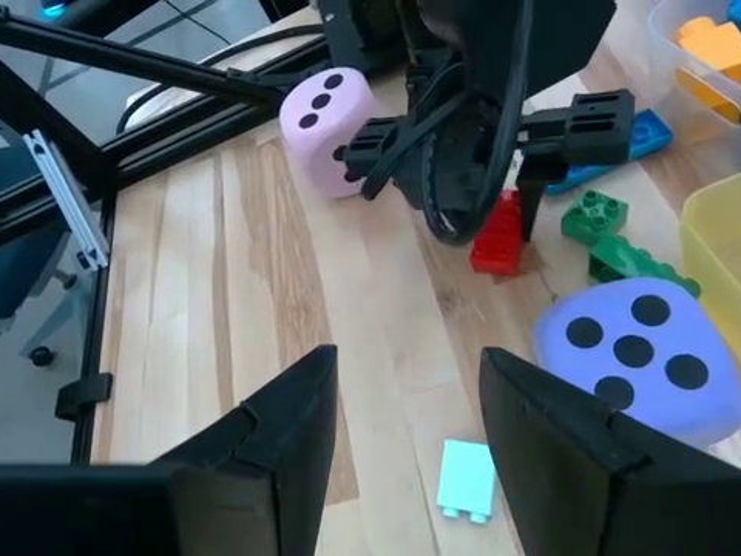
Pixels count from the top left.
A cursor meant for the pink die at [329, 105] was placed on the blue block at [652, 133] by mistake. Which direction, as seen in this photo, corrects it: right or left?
left
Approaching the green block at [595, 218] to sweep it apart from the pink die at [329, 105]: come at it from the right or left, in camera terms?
left
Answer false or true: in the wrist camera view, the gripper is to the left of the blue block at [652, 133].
true
